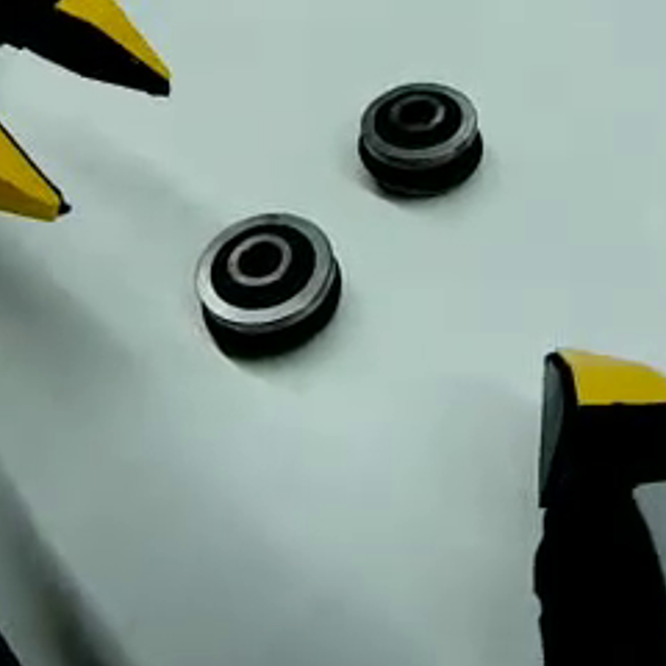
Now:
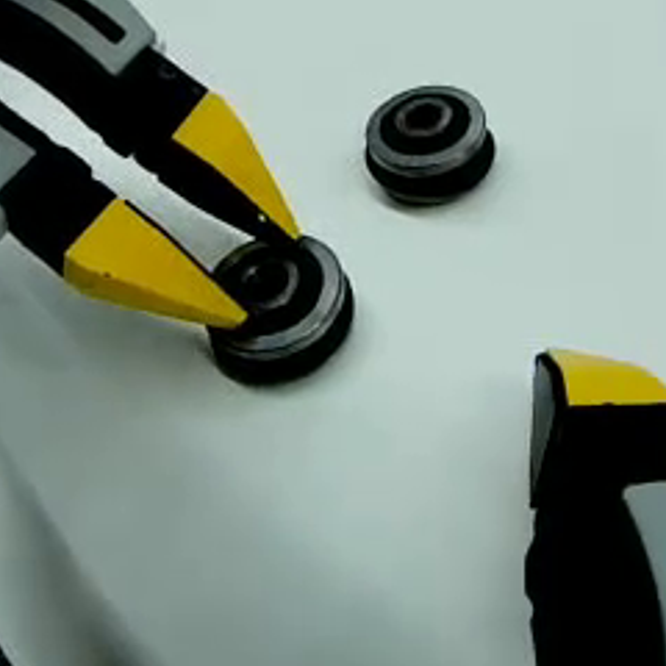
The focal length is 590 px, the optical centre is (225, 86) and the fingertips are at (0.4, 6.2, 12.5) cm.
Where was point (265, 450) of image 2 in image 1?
[248, 425]
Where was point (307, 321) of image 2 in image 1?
[296, 298]
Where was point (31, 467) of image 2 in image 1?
[13, 432]
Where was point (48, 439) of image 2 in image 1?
[30, 404]
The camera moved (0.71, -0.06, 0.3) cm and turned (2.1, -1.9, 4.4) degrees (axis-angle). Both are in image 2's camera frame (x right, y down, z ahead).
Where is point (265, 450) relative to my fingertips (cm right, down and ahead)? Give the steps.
Same point in image 1: (248, 425)
Lens distortion: noticeable, but triangulation still works here
With the camera's turn undone = (248, 425) rotated by (-2.1, 1.9, -4.4) degrees = (296, 452)
Parallax in x = 296 - 265 = 31 px
Pixels from centre = 296 - 225 = 71 px
Depth = (focal length * move right - pixels from centre * move ahead) / parallax = (590 * 0.71 - 71 * 0.3) / 31 = (418.9 - 21.3) / 31 = 397.6 / 31 = 12.8 cm
Right of the camera ~ 1.0 cm
Down from the camera ~ 9.2 cm
Offset = (right, down, depth) - fingertips = (1.0, 9.2, 12.8) - (0.4, 6.2, 12.5) = (0.6, 3.0, 0.3) cm
If I closed now, would that point be between the fingertips? no
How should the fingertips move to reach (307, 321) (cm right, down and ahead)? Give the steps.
Same point in image 1: (296, 298)
Lens distortion: noticeable, but triangulation still works here
With the camera's turn undone = (296, 298) rotated by (-2.1, 1.9, -4.4) degrees = (334, 317)
Parallax in x = 334 - 307 = 27 px
Pixels from centre = 334 - 225 = 109 px
Depth = (focal length * move right - pixels from centre * move ahead) / parallax = (590 * 0.71 - 109 * 0.3) / 27 = (418.9 - 32.7) / 27 = 386.2 / 27 = 14.3 cm
Right of the camera ~ 2.1 cm
Down from the camera ~ 6.1 cm
Offset = (right, down, depth) - fingertips = (2.1, 6.1, 14.3) - (0.4, 6.2, 12.5) = (1.7, -0.1, 1.8) cm
If I closed now, would that point be between the fingertips? no
